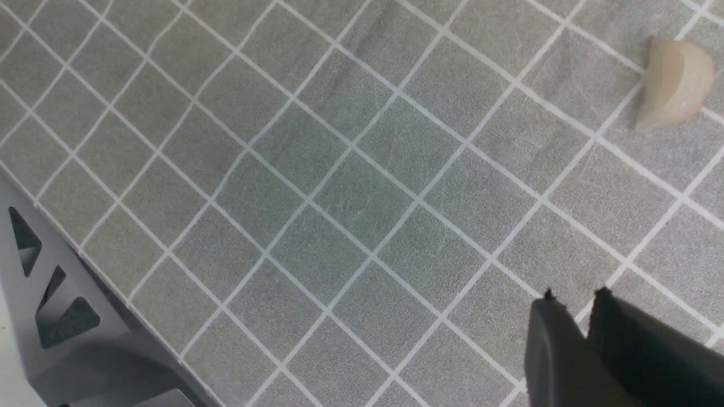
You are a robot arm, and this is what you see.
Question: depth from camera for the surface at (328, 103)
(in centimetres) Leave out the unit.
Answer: 29.2

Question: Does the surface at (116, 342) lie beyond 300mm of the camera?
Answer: yes

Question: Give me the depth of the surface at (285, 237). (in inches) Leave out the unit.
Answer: 11.4

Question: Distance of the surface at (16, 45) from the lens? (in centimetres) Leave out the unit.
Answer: 35.6

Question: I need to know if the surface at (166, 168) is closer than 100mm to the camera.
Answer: no

